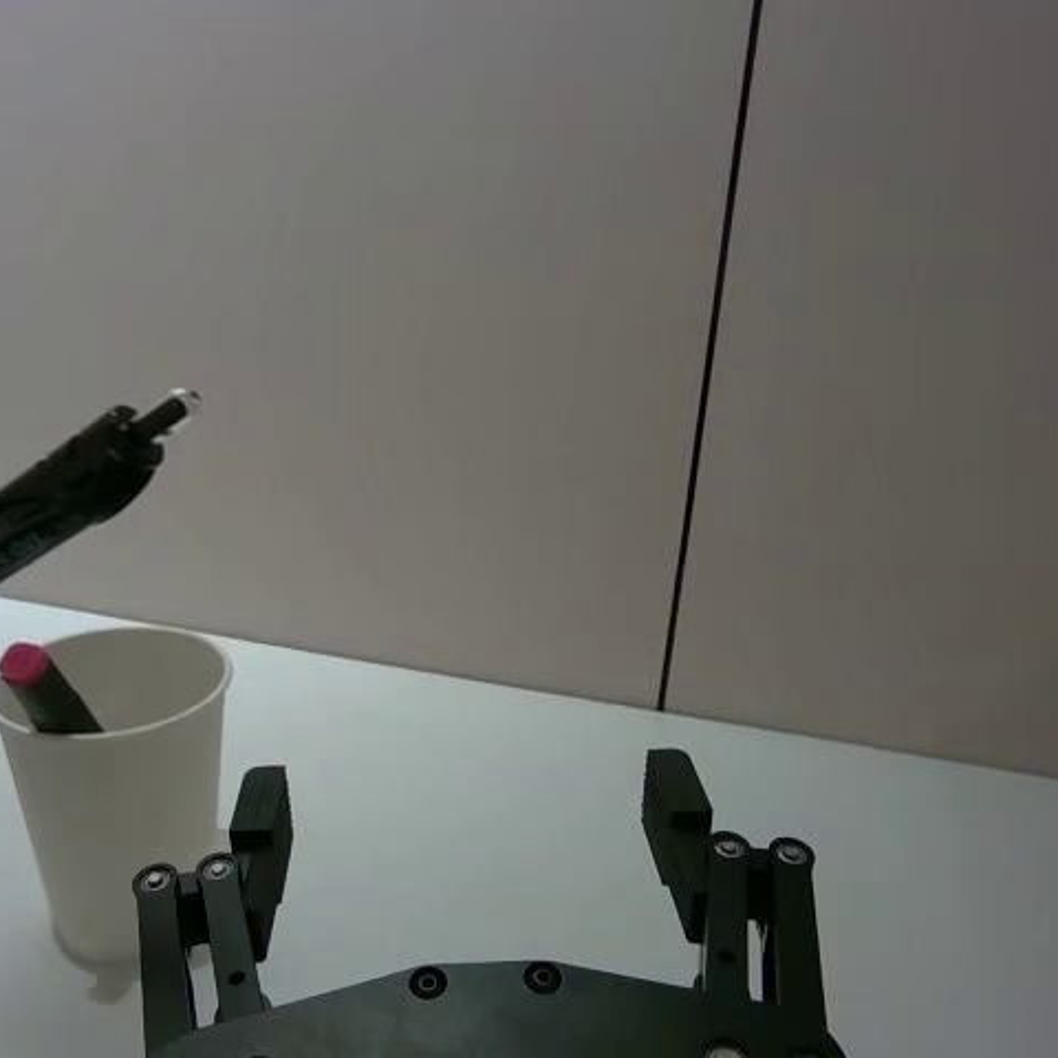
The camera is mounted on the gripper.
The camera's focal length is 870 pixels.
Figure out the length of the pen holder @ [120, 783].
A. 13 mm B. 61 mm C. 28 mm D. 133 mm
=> D.
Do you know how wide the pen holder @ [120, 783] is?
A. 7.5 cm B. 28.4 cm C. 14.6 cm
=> A.
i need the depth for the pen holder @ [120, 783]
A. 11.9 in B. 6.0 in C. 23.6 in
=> A.
